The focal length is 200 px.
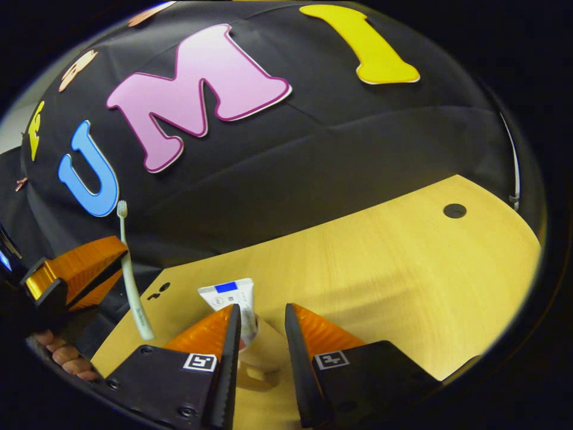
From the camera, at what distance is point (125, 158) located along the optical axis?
317 mm

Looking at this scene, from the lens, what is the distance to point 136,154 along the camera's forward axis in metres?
0.317

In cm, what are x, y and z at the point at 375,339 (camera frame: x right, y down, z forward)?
(11.0, 15.7, 15.9)

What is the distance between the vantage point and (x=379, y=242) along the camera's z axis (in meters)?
0.313

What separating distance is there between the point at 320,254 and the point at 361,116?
0.311 m

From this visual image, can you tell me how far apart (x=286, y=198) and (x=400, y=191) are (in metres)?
0.271

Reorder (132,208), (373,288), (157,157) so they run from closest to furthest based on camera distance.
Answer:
1. (373,288)
2. (157,157)
3. (132,208)

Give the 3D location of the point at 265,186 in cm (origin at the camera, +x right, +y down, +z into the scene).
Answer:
(-4.3, -6.7, 39.1)

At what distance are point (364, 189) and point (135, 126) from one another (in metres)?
0.526

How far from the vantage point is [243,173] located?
37.0 centimetres

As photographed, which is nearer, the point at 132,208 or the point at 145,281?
the point at 132,208

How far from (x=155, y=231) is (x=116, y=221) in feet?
0.525

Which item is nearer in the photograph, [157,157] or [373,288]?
[373,288]

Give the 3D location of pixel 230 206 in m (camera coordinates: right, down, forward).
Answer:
(-0.126, -0.023, 0.423)

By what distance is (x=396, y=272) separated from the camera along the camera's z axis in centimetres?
23.7

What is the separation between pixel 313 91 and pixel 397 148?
20.9 centimetres

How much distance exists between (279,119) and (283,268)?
0.322 m

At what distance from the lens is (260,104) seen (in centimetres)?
28.8

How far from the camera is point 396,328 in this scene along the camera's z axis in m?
0.158

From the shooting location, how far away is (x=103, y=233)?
0.453 meters

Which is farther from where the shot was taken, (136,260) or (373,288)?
(136,260)

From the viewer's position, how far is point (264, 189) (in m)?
0.396

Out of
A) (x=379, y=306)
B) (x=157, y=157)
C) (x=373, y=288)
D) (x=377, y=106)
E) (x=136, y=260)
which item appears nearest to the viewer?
(x=379, y=306)
